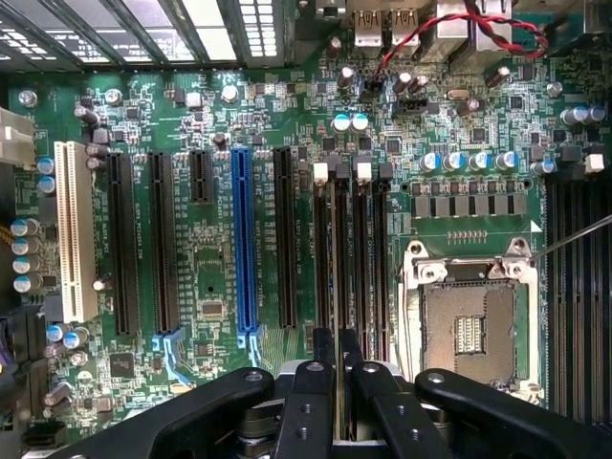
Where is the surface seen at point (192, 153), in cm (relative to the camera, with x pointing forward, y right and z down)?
(18.4, -5.5, -3.9)

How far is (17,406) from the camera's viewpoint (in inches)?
6.69

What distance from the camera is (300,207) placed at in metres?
0.195

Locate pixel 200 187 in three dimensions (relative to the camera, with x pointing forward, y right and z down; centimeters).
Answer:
(18.5, -5.2, -2.3)

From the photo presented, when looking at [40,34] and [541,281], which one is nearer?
[40,34]

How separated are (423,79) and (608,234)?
12.9 cm

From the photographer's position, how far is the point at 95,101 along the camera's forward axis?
18.8 cm

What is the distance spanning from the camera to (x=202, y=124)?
192 mm

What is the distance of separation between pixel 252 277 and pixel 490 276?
0.408ft

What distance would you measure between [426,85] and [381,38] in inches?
1.43

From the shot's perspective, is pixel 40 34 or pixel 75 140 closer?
pixel 40 34

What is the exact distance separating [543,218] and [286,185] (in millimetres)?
139

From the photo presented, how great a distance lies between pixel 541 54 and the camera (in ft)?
0.643

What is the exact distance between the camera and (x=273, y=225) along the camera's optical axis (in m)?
0.195

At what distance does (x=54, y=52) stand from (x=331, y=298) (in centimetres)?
17.3

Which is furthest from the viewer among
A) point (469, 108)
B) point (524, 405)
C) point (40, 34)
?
point (469, 108)

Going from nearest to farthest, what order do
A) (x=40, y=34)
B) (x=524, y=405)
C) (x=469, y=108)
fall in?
(x=524, y=405), (x=40, y=34), (x=469, y=108)

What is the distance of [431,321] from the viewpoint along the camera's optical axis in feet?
0.648

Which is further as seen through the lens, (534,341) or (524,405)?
(534,341)

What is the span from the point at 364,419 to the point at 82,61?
0.649 ft

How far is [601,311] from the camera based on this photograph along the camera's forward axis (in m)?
0.202

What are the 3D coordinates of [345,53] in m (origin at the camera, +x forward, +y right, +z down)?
(0.192, 0.021, -0.093)

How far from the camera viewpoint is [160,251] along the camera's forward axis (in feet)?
0.609
